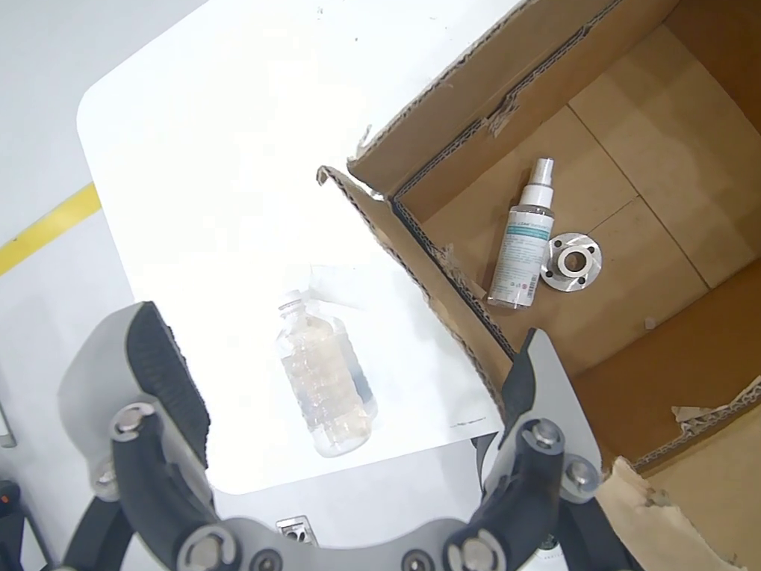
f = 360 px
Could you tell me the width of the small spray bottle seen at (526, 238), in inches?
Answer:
About 1.5 in across.
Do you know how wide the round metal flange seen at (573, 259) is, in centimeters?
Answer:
roughly 4.8 cm
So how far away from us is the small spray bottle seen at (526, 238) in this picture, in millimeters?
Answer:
Somewhere near 319 mm.
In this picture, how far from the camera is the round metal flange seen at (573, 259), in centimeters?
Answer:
The round metal flange seen at (573, 259) sits about 33.6 cm away.
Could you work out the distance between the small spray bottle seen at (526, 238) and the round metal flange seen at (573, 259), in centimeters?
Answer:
About 6.0 cm apart.
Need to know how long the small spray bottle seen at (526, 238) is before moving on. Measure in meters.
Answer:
I'd put the small spray bottle seen at (526, 238) at 0.141 m.
